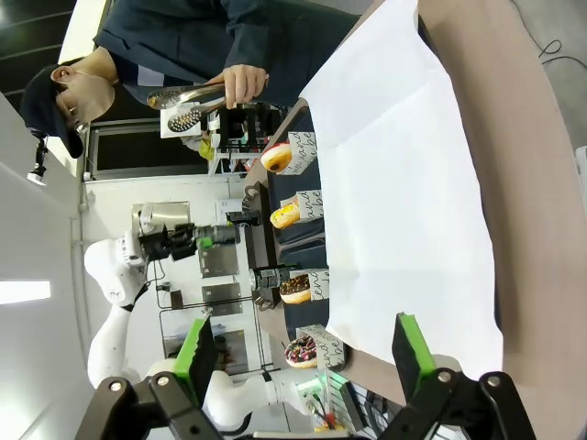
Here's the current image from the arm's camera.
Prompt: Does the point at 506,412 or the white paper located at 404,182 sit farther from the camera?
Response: white paper located at 404,182

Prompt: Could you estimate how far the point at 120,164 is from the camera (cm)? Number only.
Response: 383.1

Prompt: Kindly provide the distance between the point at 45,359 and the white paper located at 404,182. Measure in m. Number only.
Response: 3.439

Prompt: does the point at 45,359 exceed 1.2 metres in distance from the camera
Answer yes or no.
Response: Yes

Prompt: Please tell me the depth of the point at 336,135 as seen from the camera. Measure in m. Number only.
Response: 0.518

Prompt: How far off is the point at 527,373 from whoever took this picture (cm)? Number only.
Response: 23.6

